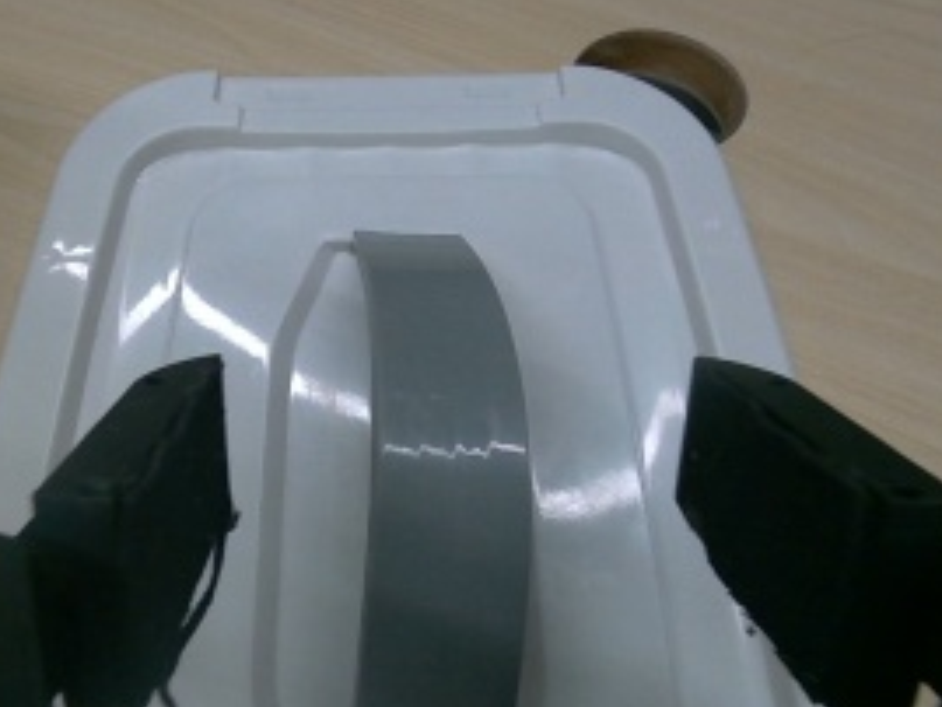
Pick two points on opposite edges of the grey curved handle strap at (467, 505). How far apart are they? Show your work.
Real size ≈ 2.4 cm
Edges: (372, 504), (530, 506)
Size in pixels = √((530 − 372)² + (506 − 504)²) = 158 px
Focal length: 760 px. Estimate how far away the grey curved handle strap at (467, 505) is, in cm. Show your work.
Distance = focal length × real size ÷ size in pixels = 760 × 2.4 ÷ 158 = 11.5 cm
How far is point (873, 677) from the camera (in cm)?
7.2
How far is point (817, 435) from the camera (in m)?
0.078
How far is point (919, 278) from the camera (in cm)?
18.7
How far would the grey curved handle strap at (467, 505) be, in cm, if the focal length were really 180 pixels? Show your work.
Distance = focal length × real size ÷ size in pixels = 180 × 2.4 ÷ 158 = 2.7 cm
